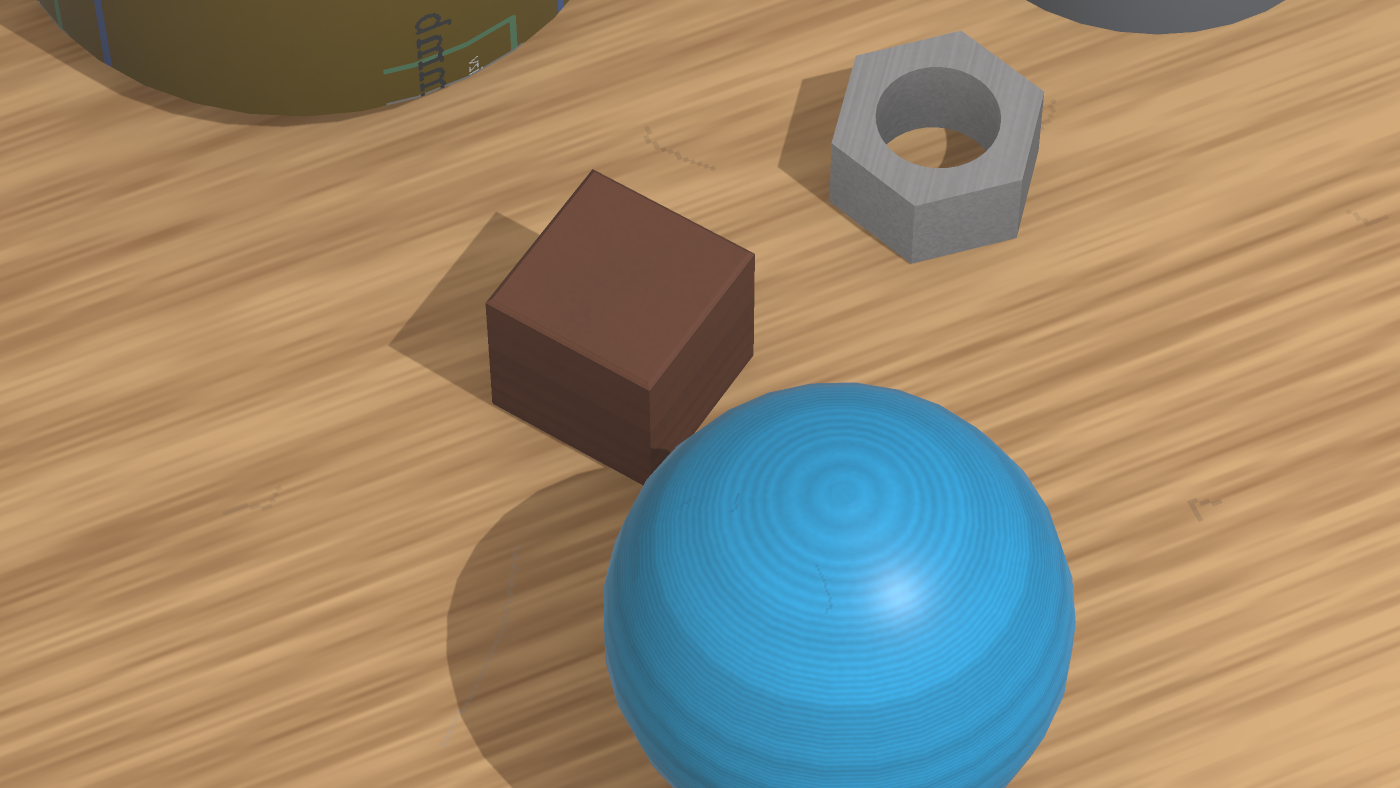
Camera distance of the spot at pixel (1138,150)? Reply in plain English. Looks like 65.5 centimeters.
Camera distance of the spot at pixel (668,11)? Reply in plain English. Looks like 66.8 centimeters.
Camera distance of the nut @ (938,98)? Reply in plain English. Looks like 65.2 centimeters.
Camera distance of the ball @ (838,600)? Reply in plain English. Looks like 55.4 centimeters.
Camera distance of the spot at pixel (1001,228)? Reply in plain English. Looks like 64.4 centimeters.
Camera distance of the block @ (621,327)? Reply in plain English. Looks like 61.0 centimeters.
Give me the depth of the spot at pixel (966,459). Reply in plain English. Looks like 56.8 centimeters.
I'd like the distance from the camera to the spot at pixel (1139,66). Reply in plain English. Somewhere near 66.3 centimeters.
